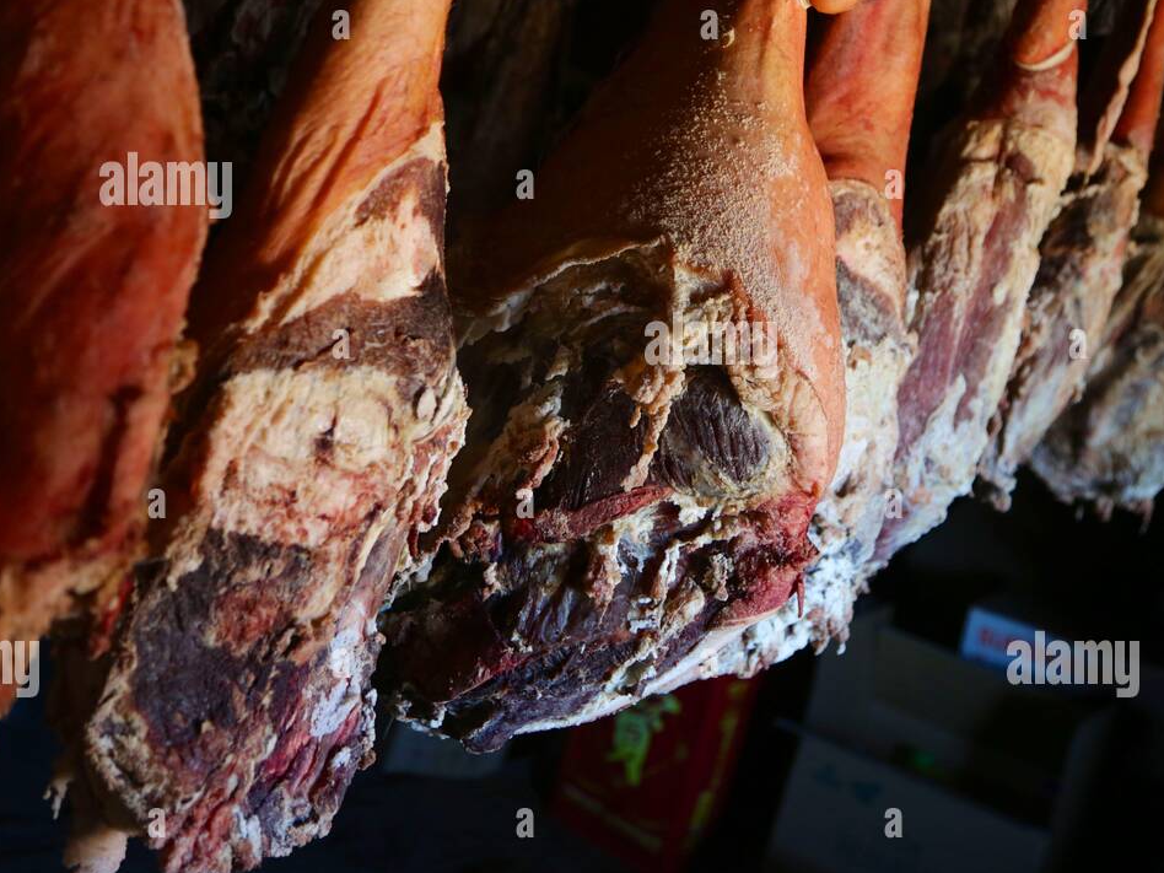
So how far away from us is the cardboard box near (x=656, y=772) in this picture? about 2.59 m
